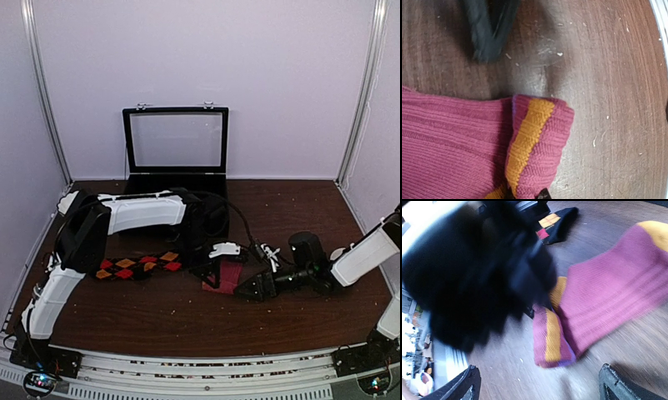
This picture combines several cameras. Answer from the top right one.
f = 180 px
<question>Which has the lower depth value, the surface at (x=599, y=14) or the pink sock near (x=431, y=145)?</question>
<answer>The pink sock near (x=431, y=145)</answer>
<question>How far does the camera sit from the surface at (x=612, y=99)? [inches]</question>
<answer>5.3 inches</answer>
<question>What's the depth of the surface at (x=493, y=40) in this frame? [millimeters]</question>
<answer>90 millimeters</answer>
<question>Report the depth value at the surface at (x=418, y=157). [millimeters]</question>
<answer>74 millimeters</answer>
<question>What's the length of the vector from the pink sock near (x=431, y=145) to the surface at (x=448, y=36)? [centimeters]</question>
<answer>6.2 centimeters</answer>
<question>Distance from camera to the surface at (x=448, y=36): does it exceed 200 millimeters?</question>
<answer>Nope</answer>
